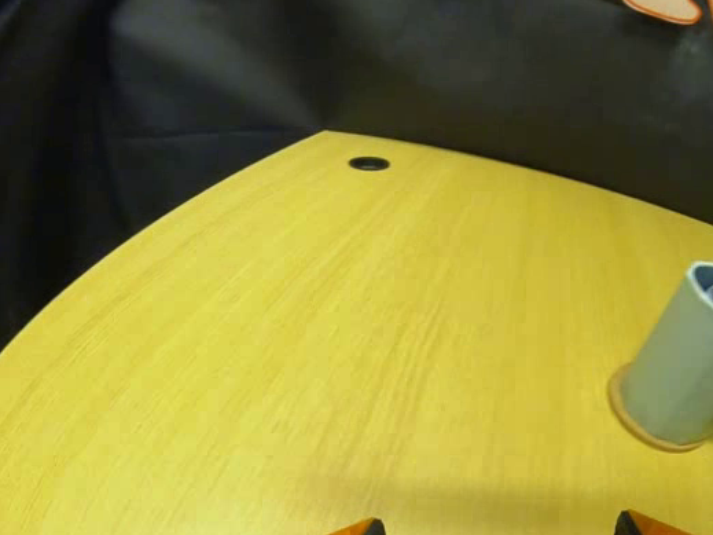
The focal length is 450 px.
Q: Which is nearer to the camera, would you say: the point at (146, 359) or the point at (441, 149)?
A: The closer one is the point at (146, 359).
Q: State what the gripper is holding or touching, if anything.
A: The gripper doesn't appear to be holding or touching anything.
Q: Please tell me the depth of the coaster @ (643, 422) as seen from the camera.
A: The coaster @ (643, 422) sits about 18.9 cm away.
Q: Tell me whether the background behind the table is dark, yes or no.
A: Yes, the background behind the table is dark.
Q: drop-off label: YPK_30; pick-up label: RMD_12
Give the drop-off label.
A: The drop-off label is YPK_30.
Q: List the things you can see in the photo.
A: There is a yellowish wooden tabletop with a dark round spot near its far corner, a pale grey cylinder on a round tan base, dark material behind the table, part of an orange-rimmed shape at the top right, and orange and black gripper tips at the bottom.
